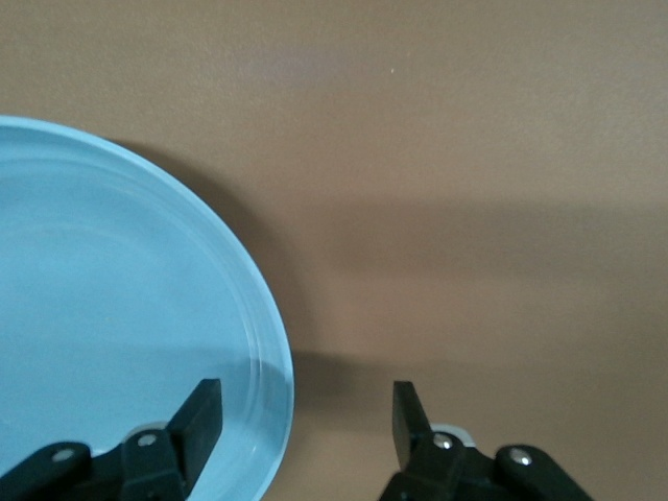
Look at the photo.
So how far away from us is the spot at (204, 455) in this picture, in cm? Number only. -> 14
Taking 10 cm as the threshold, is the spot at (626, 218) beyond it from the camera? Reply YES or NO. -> YES.
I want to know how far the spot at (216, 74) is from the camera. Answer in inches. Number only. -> 6
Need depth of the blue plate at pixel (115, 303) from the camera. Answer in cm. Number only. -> 17
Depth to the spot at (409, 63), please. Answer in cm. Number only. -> 15
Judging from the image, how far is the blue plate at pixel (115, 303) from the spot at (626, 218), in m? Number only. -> 0.22
